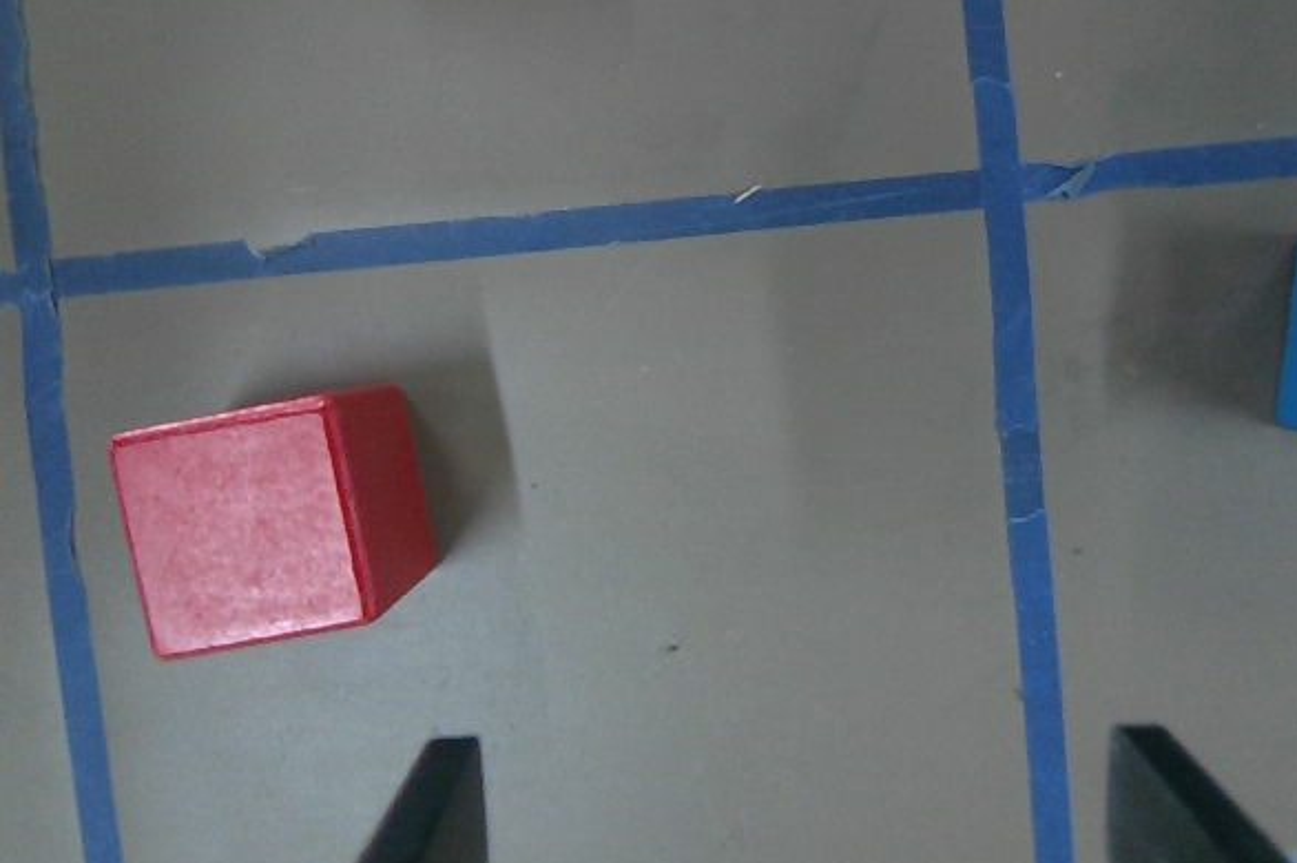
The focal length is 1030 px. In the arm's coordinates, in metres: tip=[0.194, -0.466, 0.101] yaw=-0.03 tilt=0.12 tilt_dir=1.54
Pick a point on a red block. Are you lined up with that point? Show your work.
Red block: at (273, 516)
Spot straight below the gripper: (762, 614)
Error right in the image: about -0.102 m
Error up in the image: about 0.033 m
Image right, in the arm's axes = (cos(yaw), sin(yaw)) = (cos(-0.03), sin(-0.03)) = (1.000, -0.030)
Image up, in the arm's axes = (-sin(yaw), cos(yaw)) = (0.030, 1.000)
Move = error right * image right + error up * image up = -0.102 * (1.000, -0.030) + 0.033 * (0.030, 1.000) = (-0.101, 0.036) m
Goal = tip + move = (0.194, -0.466) + (-0.101, 0.036) = (0.093, -0.430) m
Length of the move = sqrt((-0.101)^2 + 0.036^2) = 0.107 m
Lined up (within 0.02 m)? 0.107 >= 0.02, so no
